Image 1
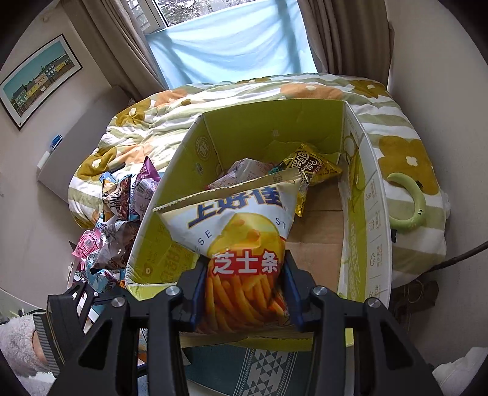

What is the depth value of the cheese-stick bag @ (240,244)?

About 9.8 cm.

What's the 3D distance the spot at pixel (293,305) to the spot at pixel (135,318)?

About 7.1 cm.

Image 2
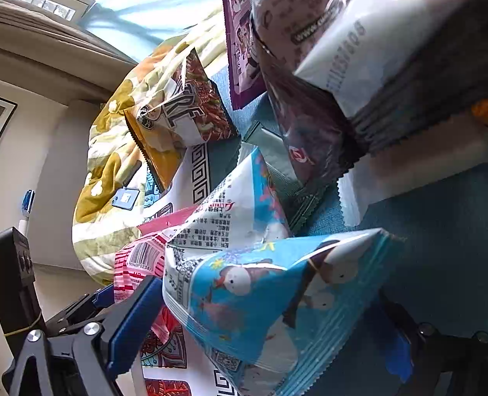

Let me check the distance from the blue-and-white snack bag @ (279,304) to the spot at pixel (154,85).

About 107.7 cm.

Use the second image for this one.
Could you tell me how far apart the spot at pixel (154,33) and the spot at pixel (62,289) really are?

About 147.1 cm.

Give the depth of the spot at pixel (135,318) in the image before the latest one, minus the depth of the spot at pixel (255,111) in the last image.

-13.8 cm.

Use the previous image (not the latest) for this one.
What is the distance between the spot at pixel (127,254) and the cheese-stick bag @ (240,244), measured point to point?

About 21.2 cm.

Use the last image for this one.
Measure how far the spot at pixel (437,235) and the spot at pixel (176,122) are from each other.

About 20.4 cm.

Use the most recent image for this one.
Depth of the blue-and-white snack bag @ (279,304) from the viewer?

About 6.6 cm.

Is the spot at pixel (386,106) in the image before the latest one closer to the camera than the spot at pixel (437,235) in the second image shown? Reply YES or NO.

NO.

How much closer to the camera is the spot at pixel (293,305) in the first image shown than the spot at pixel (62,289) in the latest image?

73.5 cm.

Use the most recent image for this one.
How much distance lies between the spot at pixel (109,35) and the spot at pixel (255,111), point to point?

About 150.3 cm.

